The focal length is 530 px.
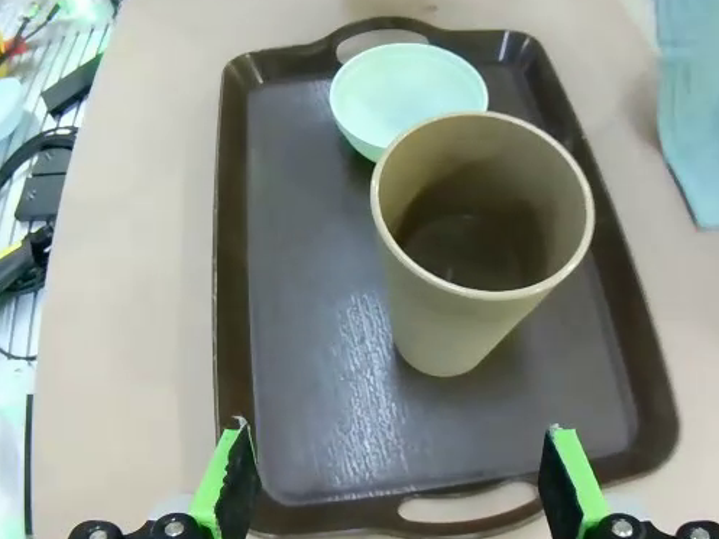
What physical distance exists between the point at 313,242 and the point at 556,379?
19.2cm

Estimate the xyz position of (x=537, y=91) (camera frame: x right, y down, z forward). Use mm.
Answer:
(152, -156, 420)

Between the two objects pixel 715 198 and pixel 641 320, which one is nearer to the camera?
pixel 641 320

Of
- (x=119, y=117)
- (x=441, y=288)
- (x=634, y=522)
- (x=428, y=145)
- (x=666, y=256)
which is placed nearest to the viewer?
(x=634, y=522)

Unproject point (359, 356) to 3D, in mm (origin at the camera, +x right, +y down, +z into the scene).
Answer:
(0, 56, 333)

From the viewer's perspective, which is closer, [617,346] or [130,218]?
[617,346]

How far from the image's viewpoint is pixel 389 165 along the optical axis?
0.696ft

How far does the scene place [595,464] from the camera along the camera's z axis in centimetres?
29.2

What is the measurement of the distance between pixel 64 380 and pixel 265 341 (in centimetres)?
16.1

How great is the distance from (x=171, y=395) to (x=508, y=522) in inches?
9.03

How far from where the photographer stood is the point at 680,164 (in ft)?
1.25

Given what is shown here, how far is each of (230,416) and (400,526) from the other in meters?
0.12

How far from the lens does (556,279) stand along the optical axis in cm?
17.5

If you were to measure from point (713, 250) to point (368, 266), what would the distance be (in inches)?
10.97

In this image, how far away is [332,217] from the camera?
0.38 m

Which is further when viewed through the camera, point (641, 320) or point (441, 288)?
point (641, 320)

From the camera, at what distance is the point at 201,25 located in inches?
19.62

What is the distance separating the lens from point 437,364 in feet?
0.97

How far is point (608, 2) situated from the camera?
0.49 meters

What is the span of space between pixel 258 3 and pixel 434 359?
430 mm

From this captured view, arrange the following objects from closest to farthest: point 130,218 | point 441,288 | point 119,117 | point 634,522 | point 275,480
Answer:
point 634,522, point 441,288, point 275,480, point 130,218, point 119,117

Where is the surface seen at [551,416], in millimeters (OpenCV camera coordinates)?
(122, 94, 309)

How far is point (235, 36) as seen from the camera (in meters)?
0.48
